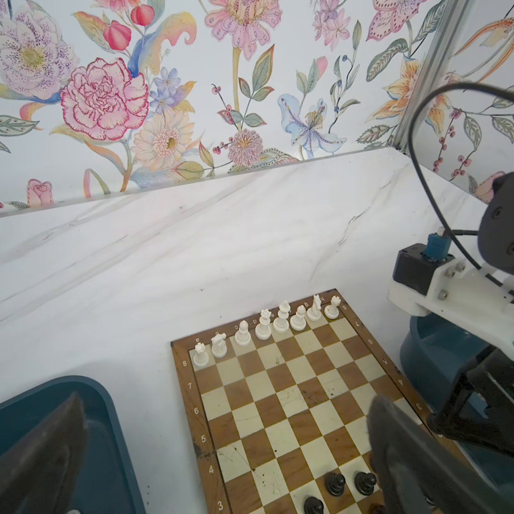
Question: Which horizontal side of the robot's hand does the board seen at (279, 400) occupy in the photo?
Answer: right

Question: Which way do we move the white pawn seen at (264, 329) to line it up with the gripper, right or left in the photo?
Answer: left

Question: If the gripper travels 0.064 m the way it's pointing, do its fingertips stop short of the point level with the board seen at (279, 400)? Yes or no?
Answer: yes

